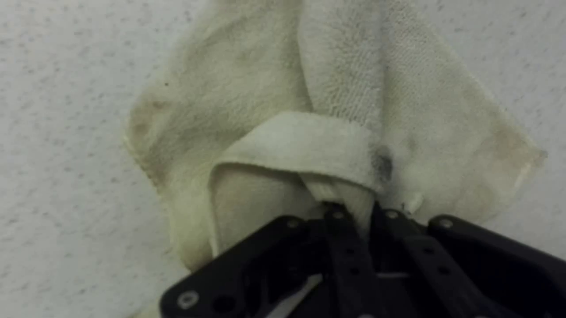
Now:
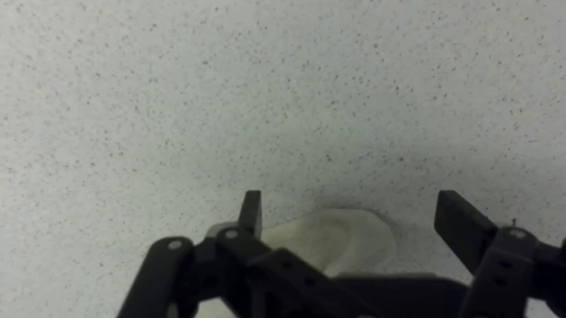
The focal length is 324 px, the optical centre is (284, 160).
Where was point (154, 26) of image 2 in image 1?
out of view
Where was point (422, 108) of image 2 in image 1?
out of view
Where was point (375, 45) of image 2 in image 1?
out of view
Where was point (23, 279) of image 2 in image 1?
out of view
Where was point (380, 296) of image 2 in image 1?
on the gripper
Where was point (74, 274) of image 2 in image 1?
out of view
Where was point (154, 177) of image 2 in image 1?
out of view
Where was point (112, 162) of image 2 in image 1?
out of view
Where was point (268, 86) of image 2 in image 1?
out of view
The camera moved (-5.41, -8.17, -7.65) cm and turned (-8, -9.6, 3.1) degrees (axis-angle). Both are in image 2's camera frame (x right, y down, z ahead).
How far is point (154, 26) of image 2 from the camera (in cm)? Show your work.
In image 1: out of view, so can't triangulate
Depth by eye ≈ 18.9 cm
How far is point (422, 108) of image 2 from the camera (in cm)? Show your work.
In image 1: out of view, so can't triangulate
Depth by eye ≈ 20.9 cm
